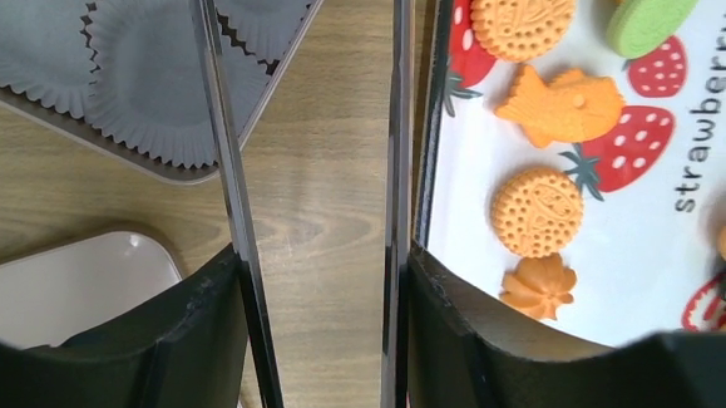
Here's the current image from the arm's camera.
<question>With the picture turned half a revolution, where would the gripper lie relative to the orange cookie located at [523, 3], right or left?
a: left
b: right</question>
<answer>b</answer>
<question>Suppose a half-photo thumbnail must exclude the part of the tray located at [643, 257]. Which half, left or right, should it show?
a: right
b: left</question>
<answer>b</answer>
